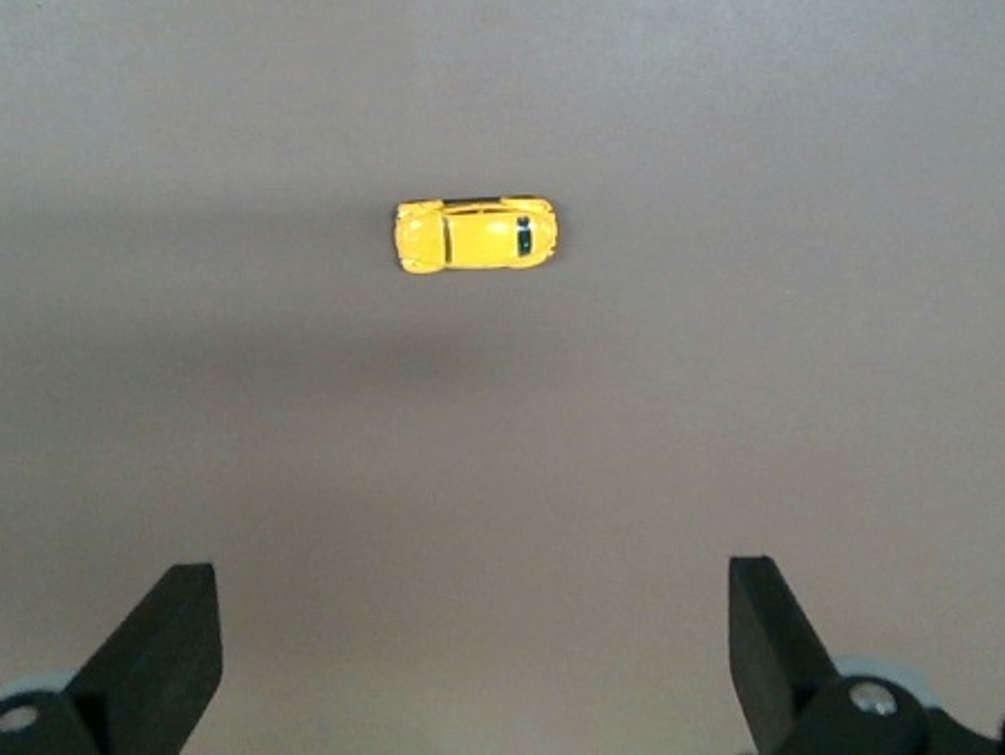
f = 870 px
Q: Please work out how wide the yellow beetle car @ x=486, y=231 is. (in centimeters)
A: 4.4 centimeters
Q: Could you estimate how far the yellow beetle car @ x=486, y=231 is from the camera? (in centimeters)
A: 54.7 centimeters
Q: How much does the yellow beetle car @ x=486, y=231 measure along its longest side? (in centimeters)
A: 10.4 centimeters
